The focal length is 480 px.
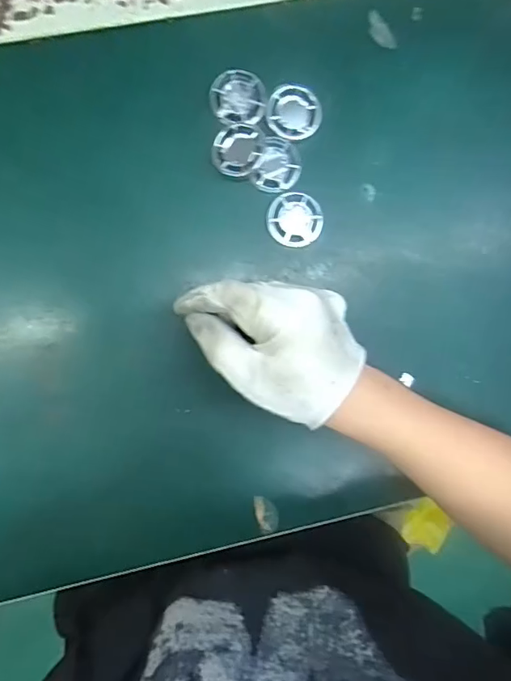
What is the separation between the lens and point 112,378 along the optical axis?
15.29 inches

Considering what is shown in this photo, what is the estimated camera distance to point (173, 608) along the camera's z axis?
1.253 ft

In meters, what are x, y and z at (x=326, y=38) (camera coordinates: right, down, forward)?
(0.055, -0.236, 0.375)

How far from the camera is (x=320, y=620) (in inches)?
15.15

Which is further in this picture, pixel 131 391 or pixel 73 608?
pixel 73 608

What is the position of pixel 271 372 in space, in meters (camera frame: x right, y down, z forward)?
(0.010, 0.020, 0.302)

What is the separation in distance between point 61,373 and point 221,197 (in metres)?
0.185

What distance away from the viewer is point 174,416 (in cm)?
39.5

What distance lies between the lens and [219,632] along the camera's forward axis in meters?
0.358

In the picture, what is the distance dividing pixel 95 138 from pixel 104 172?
25 millimetres

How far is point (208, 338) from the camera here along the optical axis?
313 millimetres

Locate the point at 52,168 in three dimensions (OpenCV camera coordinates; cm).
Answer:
(-15.3, -12.9, 36.1)

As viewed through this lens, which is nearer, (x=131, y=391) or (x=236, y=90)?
(x=236, y=90)

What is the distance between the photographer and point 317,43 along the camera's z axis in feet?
1.234

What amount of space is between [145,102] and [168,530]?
0.331 meters

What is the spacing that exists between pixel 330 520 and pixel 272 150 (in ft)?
0.944

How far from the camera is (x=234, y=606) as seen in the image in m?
0.389

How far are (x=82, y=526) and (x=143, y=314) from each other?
0.172 m

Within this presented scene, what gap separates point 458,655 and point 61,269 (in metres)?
0.396

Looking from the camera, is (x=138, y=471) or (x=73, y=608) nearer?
(x=138, y=471)

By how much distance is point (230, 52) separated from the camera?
369 millimetres
